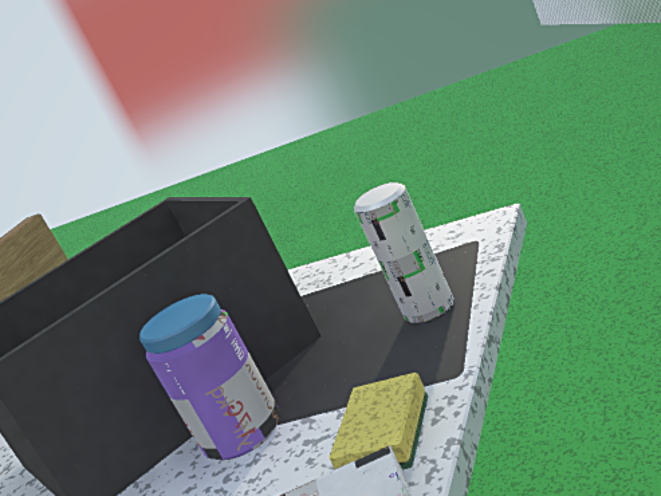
Q1. For the surface at (518, 211) and the can at (404, 252), whose distance to the camera is larger?
A1. Between the surface at (518, 211) and the can at (404, 252), the object deeper in the scene is the surface at (518, 211).

Q2. please estimate depth for the jar at (211, 377)
A rough figure will do.
A2. From the look of it, the jar at (211, 377) is 77cm from the camera.

Q3. Now find how far the sponge at (382, 421) is from the jar at (211, 377). A rough figure will do.
A3. The Euclidean distance from the jar at (211, 377) to the sponge at (382, 421) measures 16cm.

Q4. Tell me how far into the scene the sponge at (382, 421) sits, measured from the camera. A rough figure will do.
A4. The sponge at (382, 421) lies at roughly 70cm from the camera.

Q5. What's the distance from my viewpoint to the surface at (302, 386)? A rough figure will do.
A5. The surface at (302, 386) appears at a camera distance of 87cm.

Q6. Please report the distance between the lens and the surface at (12, 459). A rough figure will do.
A6. The surface at (12, 459) lies at roughly 102cm from the camera.

Q7. What depth does the camera see the surface at (39, 287) at? A rough figure will do.
A7. From the look of it, the surface at (39, 287) is 98cm from the camera.

